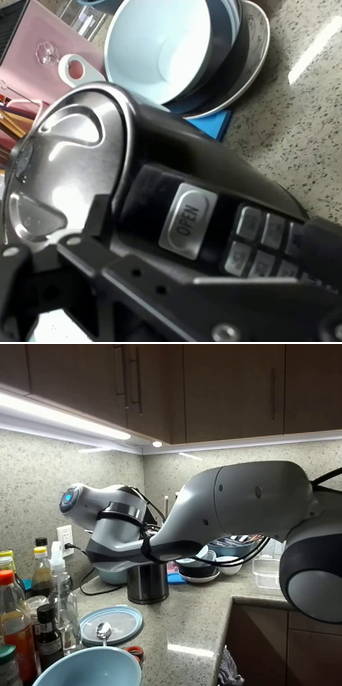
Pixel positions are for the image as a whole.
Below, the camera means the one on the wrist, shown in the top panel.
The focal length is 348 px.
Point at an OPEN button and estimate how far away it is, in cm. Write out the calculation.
Pixel: (189, 221)
Opposite edges: (176, 253), (199, 188)
Apparent size = √((199 - 176)² + (253 - 188)²) = 69 px
True size ≈ 3.0 cm
Distance = focal length · true size / apparent size = 348 · 3.0 / 69 = 15.1 cm
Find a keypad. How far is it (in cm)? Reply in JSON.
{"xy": [249, 221], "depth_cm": 14.7}
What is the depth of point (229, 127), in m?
0.430
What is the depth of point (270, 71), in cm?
42.1
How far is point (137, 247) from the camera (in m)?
0.149
